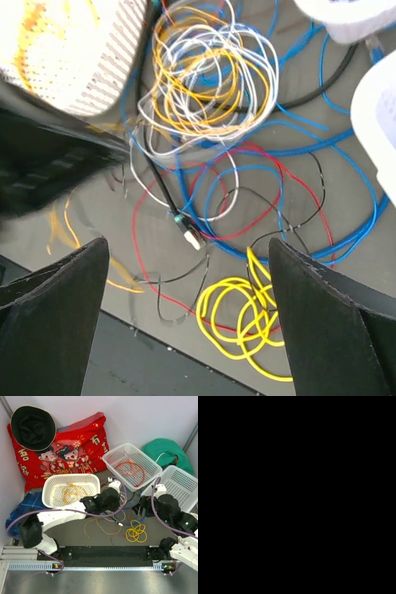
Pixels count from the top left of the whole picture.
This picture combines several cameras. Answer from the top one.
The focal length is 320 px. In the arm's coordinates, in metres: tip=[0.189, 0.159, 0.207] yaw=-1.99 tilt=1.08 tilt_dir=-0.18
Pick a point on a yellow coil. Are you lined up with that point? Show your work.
Yellow coil: pixel (250, 317)
Going straight down, the gripper lands at: (268, 249)
Offset right in the picture ≈ -0.020 m
Offset up in the picture ≈ -0.068 m
Picture right, in the arm's axes = (cos(yaw), sin(yaw)) = (cos(-1.99), sin(-1.99)) = (-0.407, -0.913)
Picture up, in the arm's axes = (-sin(yaw), cos(yaw)) = (0.913, -0.407)
Move = offset right * picture right + offset up * picture up = -0.020 * (-0.407, -0.913) + (-0.068) * (0.913, -0.407) = (-0.054, 0.046) m
Target = tip + move = (0.189, 0.159) + (-0.054, 0.046) = (0.135, 0.205) m
Distance to move = sqrt((-0.054)^2 + 0.046^2) = 0.071 m
Lined up (within 0.02 m)? 0.071 >= 0.02, so no
